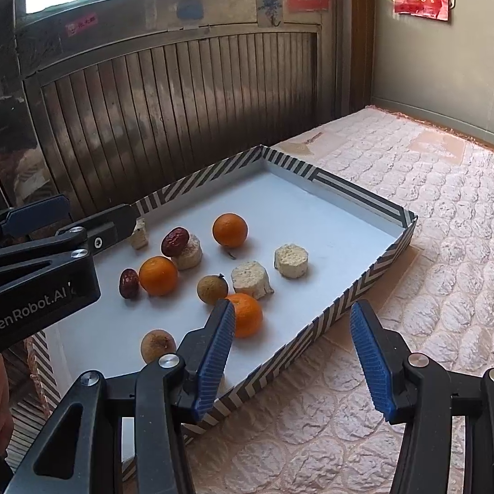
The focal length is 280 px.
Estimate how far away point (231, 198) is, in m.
0.327
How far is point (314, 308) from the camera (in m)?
0.212
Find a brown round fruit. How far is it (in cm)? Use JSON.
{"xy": [127, 281], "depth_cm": 21.2}
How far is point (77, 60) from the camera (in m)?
0.230
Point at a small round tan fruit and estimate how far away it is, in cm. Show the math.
Pixel: (211, 287)
Opposite edges: (199, 297), (225, 279)
Size in the image = √((225 − 199)² + (297 − 279)²) = 32 px
Physical size ≈ 2.4 cm
Depth = focal length × physical size ÷ size in the image = 280 × 2.4 ÷ 32 = 21.0 cm
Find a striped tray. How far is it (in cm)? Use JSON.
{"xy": [330, 184], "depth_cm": 30.3}
